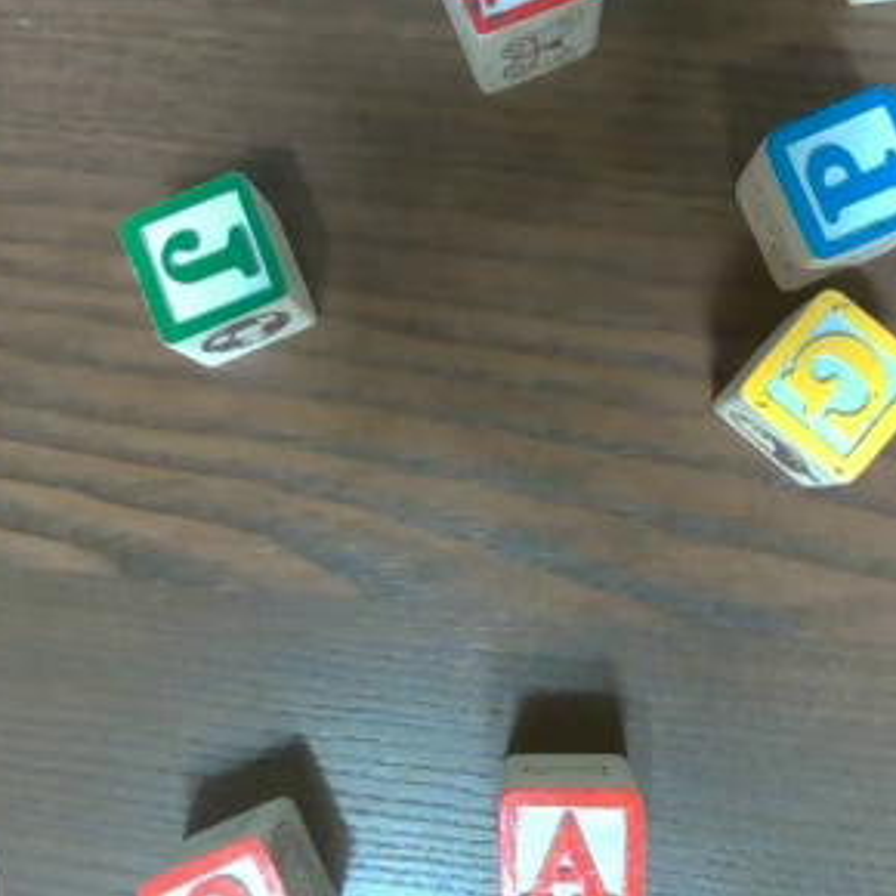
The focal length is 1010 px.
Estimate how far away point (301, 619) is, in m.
0.242
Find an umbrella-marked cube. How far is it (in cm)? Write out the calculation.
Position in the image: (841, 186)
Edges: (806, 117), (869, 258)
Size in the image = √((869 − 806)² + (258 − 117)²) = 154 px
True size ≈ 3.2 cm
Depth = focal length × true size ÷ size in the image = 1010 × 3.2 ÷ 154 = 21.0 cm
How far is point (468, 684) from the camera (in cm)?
24.0
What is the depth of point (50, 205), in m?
0.248
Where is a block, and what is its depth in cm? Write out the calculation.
Position in the image: (829, 393)
Edges: (766, 341), (885, 444)
Size in the image = √((885 − 766)² + (444 − 341)²) = 157 px
True size ≈ 3.2 cm
Depth = focal length × true size ÷ size in the image = 1010 × 3.2 ÷ 157 = 20.6 cm
